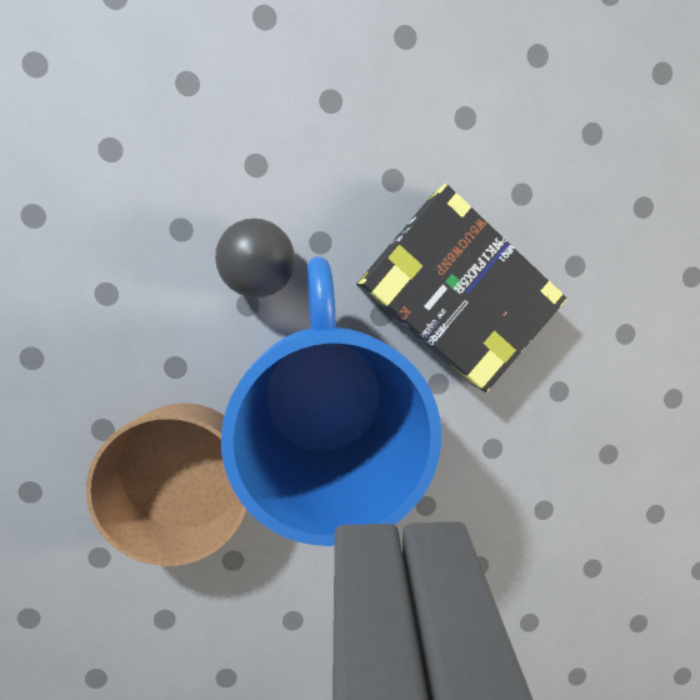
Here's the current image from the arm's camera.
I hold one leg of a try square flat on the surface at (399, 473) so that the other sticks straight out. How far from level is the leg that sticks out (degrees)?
2°
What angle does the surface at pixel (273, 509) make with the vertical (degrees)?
1°
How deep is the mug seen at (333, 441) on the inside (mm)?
84 mm
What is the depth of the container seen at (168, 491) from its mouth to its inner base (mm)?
33 mm
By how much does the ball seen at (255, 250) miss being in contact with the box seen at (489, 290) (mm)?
35 mm
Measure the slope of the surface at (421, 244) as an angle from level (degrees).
0°
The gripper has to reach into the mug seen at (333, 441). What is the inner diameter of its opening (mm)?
79 mm
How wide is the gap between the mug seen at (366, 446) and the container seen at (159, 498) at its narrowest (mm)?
6 mm
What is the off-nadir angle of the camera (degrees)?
9°
